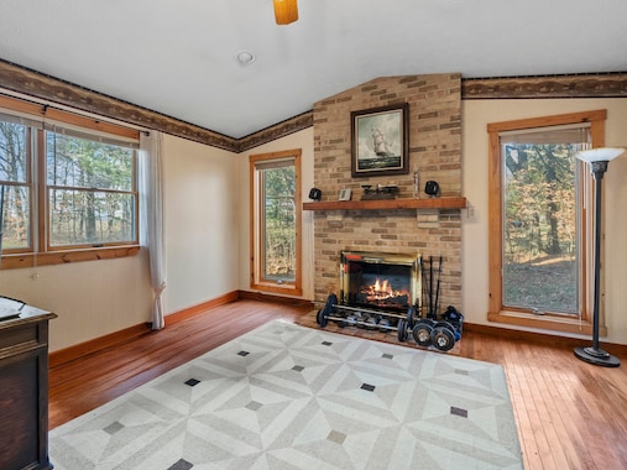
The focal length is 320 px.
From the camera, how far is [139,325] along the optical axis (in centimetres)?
380

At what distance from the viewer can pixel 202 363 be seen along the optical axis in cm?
298

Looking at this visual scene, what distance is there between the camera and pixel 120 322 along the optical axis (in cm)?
361

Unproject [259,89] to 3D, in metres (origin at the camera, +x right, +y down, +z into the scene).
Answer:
(-0.61, -1.64, 3.64)

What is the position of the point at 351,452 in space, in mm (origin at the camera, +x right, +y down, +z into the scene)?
(219, 1222, 1849)

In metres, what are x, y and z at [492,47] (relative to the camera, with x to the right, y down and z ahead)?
(1.62, -1.69, 2.83)

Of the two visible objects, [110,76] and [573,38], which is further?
[110,76]

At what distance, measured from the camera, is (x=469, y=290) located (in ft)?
12.0

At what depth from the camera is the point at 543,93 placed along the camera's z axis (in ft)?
10.6

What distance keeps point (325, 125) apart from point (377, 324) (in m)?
2.62

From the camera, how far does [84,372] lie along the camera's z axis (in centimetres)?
285

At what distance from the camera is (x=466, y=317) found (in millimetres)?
3684

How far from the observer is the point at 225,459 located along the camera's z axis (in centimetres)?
181

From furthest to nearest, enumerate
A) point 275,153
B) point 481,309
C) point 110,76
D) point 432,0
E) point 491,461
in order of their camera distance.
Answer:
point 275,153
point 481,309
point 110,76
point 432,0
point 491,461

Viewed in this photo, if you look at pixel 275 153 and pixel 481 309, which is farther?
pixel 275 153

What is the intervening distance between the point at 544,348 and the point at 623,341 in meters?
0.67

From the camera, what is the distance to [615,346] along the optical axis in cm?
305

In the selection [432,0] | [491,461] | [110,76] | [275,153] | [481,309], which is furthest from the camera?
[275,153]

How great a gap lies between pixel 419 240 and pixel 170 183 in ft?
10.3

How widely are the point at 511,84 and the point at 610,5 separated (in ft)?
4.11

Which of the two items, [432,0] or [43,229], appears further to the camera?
[43,229]

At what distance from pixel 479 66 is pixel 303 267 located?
3247mm

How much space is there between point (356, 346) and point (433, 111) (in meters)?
2.74
